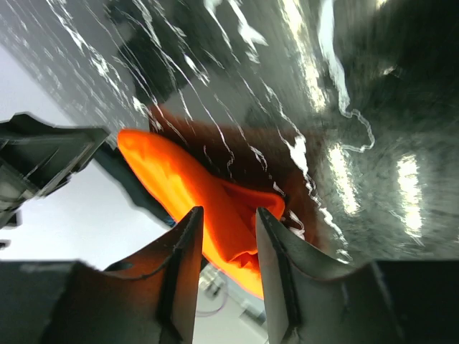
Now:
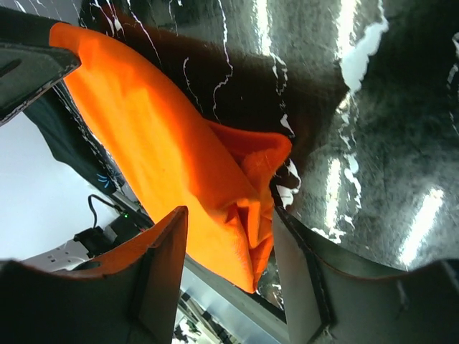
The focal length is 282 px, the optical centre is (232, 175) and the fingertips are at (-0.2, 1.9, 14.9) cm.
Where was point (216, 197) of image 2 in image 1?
[228, 251]
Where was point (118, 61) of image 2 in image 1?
[160, 155]
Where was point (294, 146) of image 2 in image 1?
[288, 203]
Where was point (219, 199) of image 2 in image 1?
[230, 253]
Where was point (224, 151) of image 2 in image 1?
[234, 215]
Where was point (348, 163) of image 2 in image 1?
[324, 214]
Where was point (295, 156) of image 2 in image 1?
[293, 208]
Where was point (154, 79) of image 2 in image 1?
[184, 166]
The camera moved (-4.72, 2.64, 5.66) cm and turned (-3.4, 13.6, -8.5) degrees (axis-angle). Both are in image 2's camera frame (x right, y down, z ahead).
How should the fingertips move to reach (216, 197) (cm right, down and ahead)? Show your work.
In image 1: (228, 251)
Lens distortion: small
Corrected for the turn = (228, 251) rotated by (3.4, -13.6, 8.5) degrees = (150, 229)
Disparity in x = 150 - 216 = -66 px
Pixels from centre = 150 - 232 = -82 px
Depth = (focal length * move right - pixels from centre * move ahead) / disparity = (282 * (-4.72) - (-82) * 5.66) / (-66) = (-1331.04 - (-464.12)) / (-66) = -866.92 / (-66) = 13.1 cm
Right of the camera = (x - centre x) * depth / focal length = (216 - 232) * 13.1 / 282 = -0.7 cm
Down from the camera = (y - centre y) * depth / focal length = (197 - 175) * 13.1 / 282 = 1.0 cm
Offset = (right, down, depth) - fingertips = (-0.7, 1.0, 13.1) - (-0.2, 1.9, 14.9) = (-0.5, -0.9, -1.8) cm
If I closed now, would that point be between the fingertips? no
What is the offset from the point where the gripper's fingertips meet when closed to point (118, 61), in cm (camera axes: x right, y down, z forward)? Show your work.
In image 1: (160, 155)
Lens distortion: small
Corrected for the turn = (160, 155) rotated by (3.4, -13.6, 8.5) degrees = (88, 118)
Disparity in y = 118 - 61 = 57 px
Pixels from centre = 118 - 175 = -57 px
Depth = (focal length * move down - pixels from centre * move ahead) / disparity = (282 * 2.64 - (-57) * 5.66) / 57 = (744.48 - (-322.62)) / 57 = 1067.1 / 57 = 18.7 cm
Right of the camera = (x - centre x) * depth / focal length = (118 - 232) * 18.7 / 282 = -7.6 cm
Down from the camera = (y - centre y) * depth / focal length = (61 - 175) * 18.7 / 282 = -7.6 cm
Offset = (right, down, depth) - fingertips = (-7.6, -7.6, 18.7) - (-0.2, 1.9, 14.9) = (-7.4, -9.5, 3.8) cm
If I closed now, would that point be between the fingertips? no
